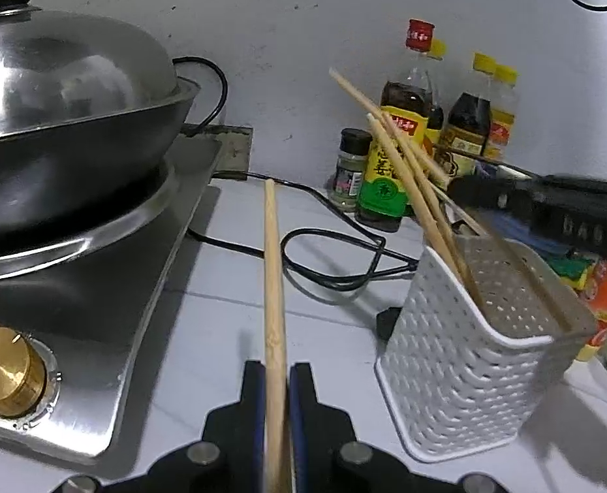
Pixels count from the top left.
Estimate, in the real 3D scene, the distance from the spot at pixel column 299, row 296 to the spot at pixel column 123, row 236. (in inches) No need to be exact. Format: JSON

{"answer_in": 7}

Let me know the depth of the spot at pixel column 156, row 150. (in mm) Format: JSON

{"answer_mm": 271}

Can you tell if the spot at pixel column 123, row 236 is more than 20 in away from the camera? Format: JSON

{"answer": false}

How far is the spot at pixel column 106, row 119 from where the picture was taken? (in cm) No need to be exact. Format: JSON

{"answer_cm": 19}

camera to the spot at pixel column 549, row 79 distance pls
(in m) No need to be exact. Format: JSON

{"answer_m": 0.53}

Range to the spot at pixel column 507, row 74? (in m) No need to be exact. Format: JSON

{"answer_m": 0.49}

